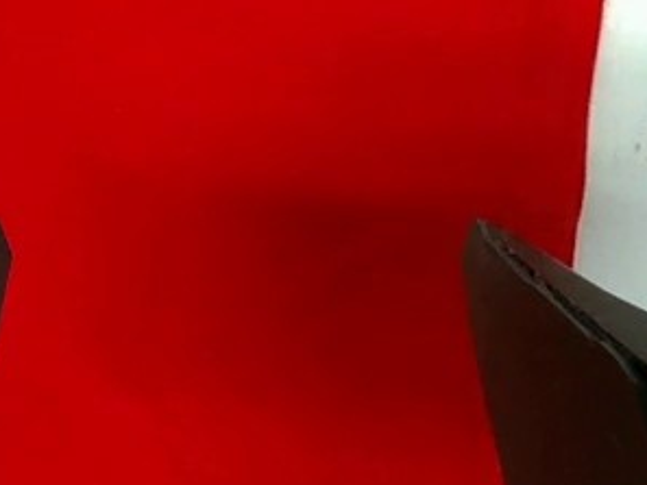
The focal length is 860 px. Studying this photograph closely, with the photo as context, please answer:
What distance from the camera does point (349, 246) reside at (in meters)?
0.269

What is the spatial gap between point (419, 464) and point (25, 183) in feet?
0.516

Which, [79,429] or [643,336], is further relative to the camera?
[79,429]

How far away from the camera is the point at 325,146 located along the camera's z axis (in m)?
0.261

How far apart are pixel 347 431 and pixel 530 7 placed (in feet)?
0.477

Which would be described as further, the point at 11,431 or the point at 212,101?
the point at 11,431

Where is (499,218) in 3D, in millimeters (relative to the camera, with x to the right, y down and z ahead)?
(53, -8, 262)

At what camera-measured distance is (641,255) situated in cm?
26.1

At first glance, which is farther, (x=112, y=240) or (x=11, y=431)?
(x=11, y=431)

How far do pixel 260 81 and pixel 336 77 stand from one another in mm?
23

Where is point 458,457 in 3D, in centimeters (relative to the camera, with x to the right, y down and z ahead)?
(4.3, 6.8, 28.5)

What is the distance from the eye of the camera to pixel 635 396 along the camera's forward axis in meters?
0.086

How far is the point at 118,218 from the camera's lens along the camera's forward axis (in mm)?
274

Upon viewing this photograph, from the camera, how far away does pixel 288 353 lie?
281 millimetres

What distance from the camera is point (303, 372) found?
0.283 m

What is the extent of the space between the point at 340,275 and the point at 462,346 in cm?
4.4

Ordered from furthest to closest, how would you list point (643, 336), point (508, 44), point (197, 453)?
1. point (197, 453)
2. point (508, 44)
3. point (643, 336)

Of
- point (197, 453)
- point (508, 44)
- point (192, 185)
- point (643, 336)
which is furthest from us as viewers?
point (197, 453)

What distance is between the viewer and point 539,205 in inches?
10.22

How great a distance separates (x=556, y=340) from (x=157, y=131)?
18.1 centimetres

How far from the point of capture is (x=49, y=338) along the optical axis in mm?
288

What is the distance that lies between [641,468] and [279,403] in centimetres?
20.8

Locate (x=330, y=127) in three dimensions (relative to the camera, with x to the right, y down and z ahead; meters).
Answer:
(0.002, -0.035, 0.259)
